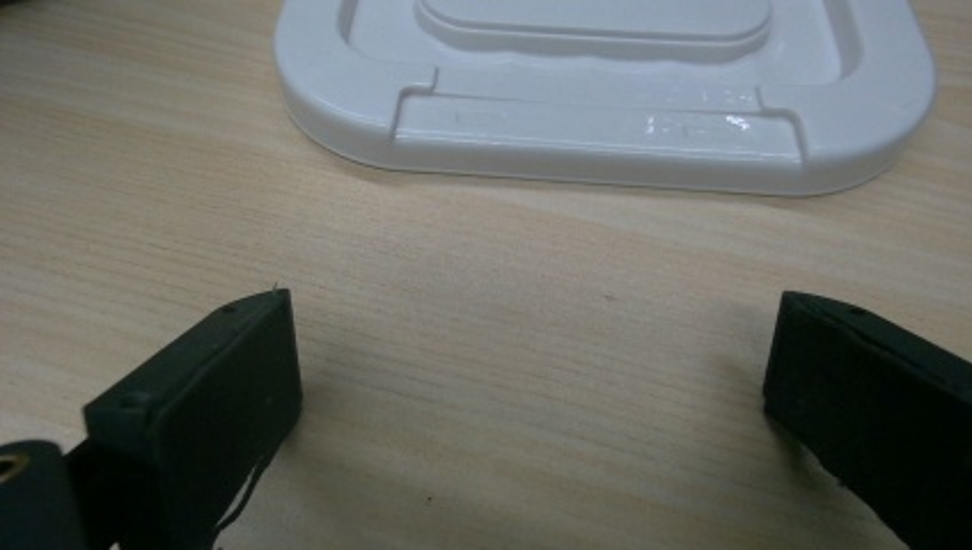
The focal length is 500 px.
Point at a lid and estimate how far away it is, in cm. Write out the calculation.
Location: (597, 92)
Edges: (285, 98), (934, 98)
Apparent size = 934 - 285 = 649 px
Actual size ~ 15.6 cm
Distance from the camera = focal length * actual size / apparent size = 500 * 15.6 / 649 = 12.0 cm
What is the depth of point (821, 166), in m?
0.113
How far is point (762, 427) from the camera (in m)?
0.095
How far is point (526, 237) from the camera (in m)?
0.115
